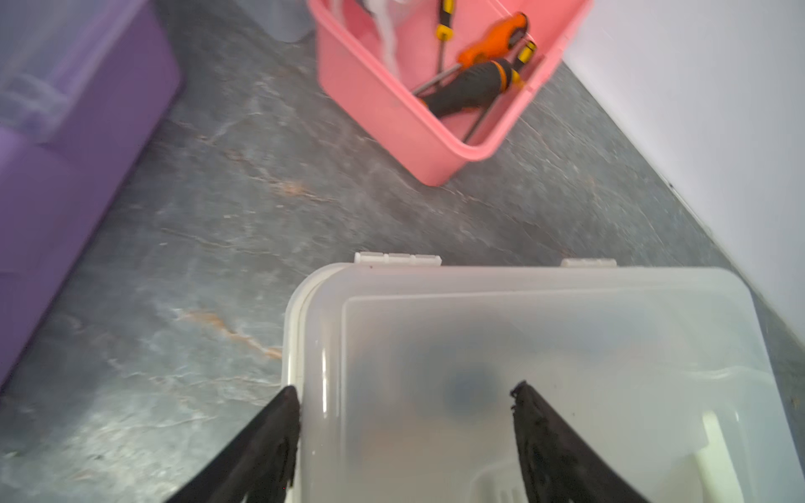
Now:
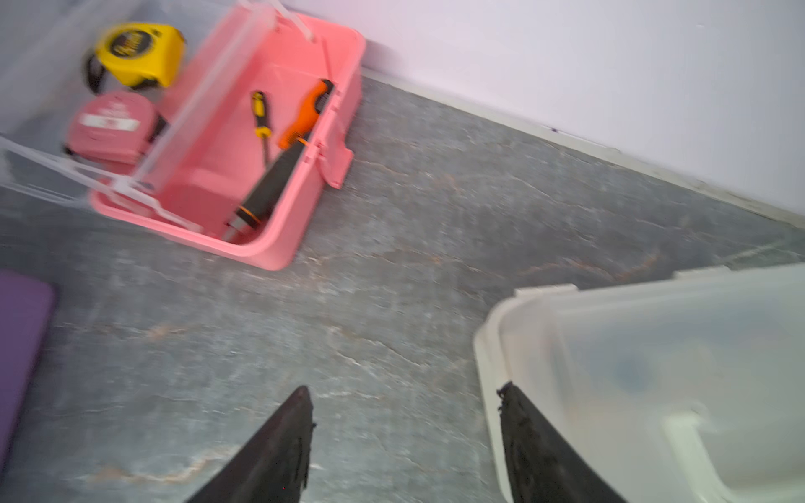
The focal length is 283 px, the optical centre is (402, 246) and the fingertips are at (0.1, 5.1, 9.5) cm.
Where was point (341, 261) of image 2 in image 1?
[484, 209]
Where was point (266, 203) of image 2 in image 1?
[450, 106]
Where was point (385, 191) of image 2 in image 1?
[536, 162]
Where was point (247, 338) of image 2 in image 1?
[381, 242]
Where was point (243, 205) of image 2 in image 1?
[424, 98]
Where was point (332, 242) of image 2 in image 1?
[480, 186]
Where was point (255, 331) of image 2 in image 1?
[391, 238]
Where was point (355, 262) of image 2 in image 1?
[497, 217]
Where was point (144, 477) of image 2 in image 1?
[246, 339]
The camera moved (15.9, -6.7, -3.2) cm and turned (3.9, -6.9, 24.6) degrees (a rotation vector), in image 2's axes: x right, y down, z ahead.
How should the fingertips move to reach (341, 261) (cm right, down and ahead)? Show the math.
Same point in image 1: (484, 209)
Lens distortion: small
Without the rotation = (484, 209) rotated by (-3.9, 6.9, -24.6) degrees = (500, 188)
Shift in x = 500 - 341 = 159 px
Pixels from centre = 500 - 402 = 98 px
Depth = (focal length * move right - pixels from centre * move ahead) / shift = (283 * 15.9 - 98 * (-3.2)) / 159 = (4499.7 - (-313.6)) / 159 = 4813.3 / 159 = 30.3 cm
Right of the camera = (x - centre x) * depth / focal length = (341 - 402) * 30.3 / 283 = -6.5 cm
Down from the camera = (y - centre y) * depth / focal length = (261 - 246) * 30.3 / 283 = 1.6 cm
Offset = (right, down, depth) - fingertips = (-6.5, 1.6, 30.3) - (0.1, 5.1, 9.5) = (-6.6, -3.5, 20.8) cm
Between the fingers? no
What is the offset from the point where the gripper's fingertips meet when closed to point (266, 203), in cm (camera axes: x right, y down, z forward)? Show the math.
Same point in image 1: (450, 106)
Lens distortion: small
Without the rotation = (450, 106) rotated by (-3.9, 6.9, -24.6) degrees = (424, 113)
Shift in x = 424 - 266 = 158 px
Pixels from centre = 424 - 402 = 22 px
Depth = (focal length * move right - pixels from centre * move ahead) / shift = (283 * 15.9 - 22 * (-3.2)) / 158 = (4499.7 - (-70.4)) / 158 = 4570.1 / 158 = 28.9 cm
Right of the camera: about -13.9 cm
Down from the camera: about -4.1 cm
Offset = (right, down, depth) - fingertips = (-13.9, -4.1, 28.9) - (0.1, 5.1, 9.5) = (-14.0, -9.2, 19.4) cm
Between the fingers? no
